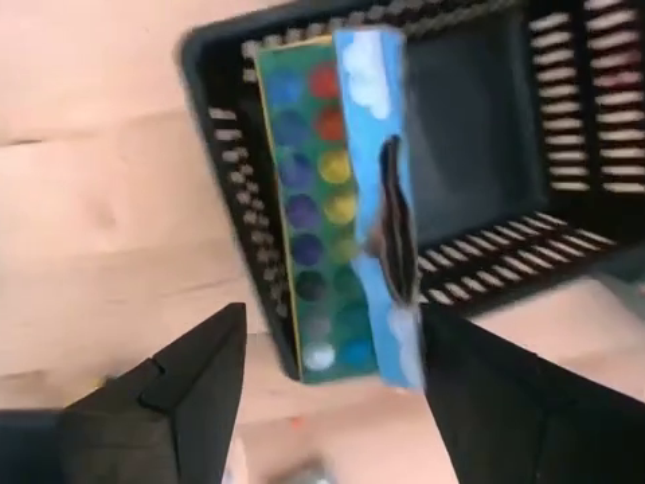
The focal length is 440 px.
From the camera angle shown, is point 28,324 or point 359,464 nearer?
point 28,324

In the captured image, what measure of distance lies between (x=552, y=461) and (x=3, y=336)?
20.1 centimetres

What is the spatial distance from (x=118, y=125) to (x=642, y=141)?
0.650ft

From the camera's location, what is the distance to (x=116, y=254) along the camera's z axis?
17.7 cm

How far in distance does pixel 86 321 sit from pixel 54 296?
0.017m

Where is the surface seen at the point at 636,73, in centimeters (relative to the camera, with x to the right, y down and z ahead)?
(11.1, -6.0, 16.1)

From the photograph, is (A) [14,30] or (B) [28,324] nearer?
(A) [14,30]

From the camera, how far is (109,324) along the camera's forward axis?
0.599 feet

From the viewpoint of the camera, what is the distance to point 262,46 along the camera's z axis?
0.426 feet

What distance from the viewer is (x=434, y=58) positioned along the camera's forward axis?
185mm

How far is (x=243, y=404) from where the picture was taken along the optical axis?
0.669ft

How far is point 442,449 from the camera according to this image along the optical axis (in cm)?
23.4

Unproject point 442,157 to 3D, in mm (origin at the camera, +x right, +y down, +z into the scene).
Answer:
(53, -37, 197)

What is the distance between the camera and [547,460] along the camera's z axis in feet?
0.207

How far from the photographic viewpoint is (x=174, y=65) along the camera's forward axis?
16.7 cm

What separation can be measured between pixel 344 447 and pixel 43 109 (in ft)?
0.667

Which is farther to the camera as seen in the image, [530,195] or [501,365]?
[530,195]

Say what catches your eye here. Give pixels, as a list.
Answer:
- black mesh tray (595, 175)
